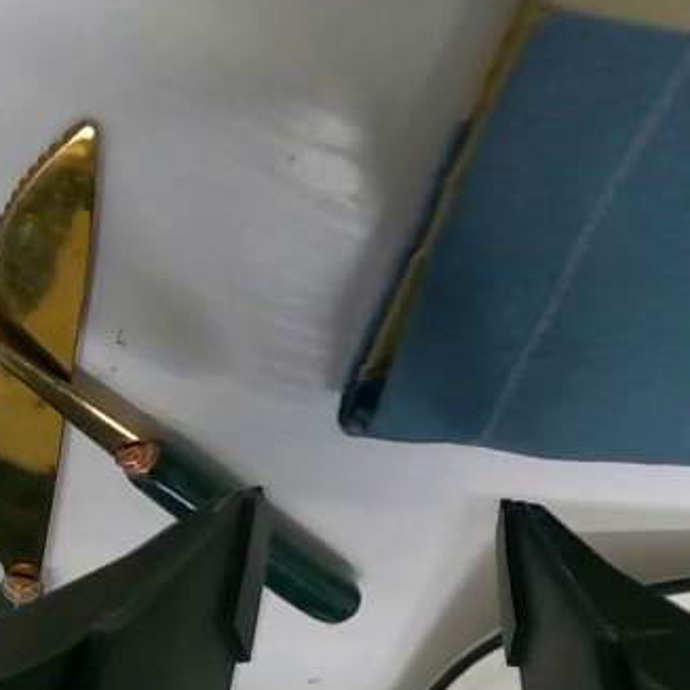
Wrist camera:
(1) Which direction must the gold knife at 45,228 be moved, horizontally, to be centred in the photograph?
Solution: right
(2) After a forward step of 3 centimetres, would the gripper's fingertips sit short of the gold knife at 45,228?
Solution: no
